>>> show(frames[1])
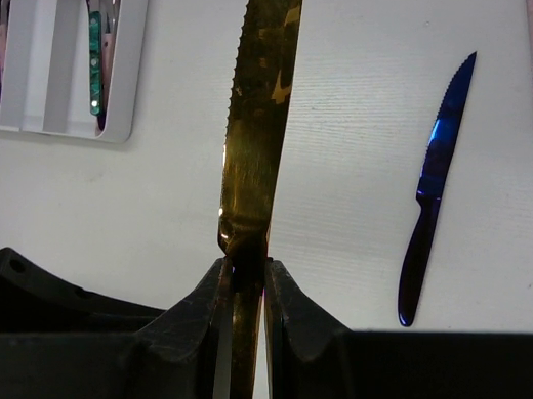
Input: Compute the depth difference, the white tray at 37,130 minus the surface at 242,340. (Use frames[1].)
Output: The depth of the white tray at 37,130 exceeds that of the surface at 242,340 by 314 millimetres.
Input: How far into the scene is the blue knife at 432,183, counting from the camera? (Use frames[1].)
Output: The z-distance from the camera to the blue knife at 432,183 is 316 millimetres.
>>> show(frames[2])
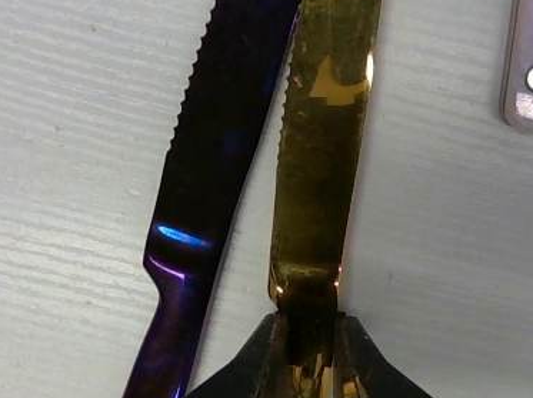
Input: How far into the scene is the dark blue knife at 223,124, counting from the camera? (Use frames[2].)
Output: From the lens, the dark blue knife at 223,124 is about 133 millimetres away.
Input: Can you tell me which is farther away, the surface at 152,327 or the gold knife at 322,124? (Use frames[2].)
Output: Comparing the gold knife at 322,124 and the surface at 152,327, the more distant object is the surface at 152,327.
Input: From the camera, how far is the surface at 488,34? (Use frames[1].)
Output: Relative to the camera, the surface at 488,34 sits at a depth of 307 millimetres.
